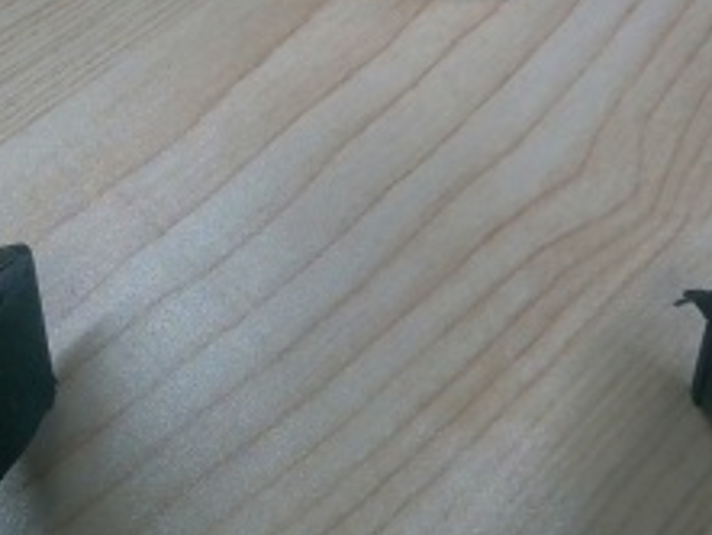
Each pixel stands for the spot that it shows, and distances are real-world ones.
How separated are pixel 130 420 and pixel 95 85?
0.191ft

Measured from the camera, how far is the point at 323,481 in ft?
0.302

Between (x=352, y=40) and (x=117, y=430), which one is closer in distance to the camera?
(x=117, y=430)

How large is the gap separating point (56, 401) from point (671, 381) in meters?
0.087

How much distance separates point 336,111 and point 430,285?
3.4 cm

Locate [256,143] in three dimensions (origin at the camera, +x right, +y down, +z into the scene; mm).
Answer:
(-16, -20, 114)

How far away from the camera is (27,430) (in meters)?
0.080

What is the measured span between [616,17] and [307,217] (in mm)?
69

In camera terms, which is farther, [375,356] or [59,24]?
[59,24]

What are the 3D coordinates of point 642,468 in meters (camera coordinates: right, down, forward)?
(0.039, 0.027, 0.095)

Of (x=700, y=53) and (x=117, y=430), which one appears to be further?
(x=700, y=53)

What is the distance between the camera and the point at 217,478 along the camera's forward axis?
9.1 cm

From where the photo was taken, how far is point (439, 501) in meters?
0.092

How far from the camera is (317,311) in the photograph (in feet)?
0.335

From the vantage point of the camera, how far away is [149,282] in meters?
0.103

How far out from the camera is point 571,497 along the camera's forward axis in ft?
0.305

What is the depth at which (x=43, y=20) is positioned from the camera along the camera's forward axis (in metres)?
0.122

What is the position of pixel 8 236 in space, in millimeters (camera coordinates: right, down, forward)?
(-53, -5, 105)

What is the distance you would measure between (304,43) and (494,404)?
0.227 ft

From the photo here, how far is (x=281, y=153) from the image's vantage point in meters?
0.113

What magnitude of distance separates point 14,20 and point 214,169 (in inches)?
1.90
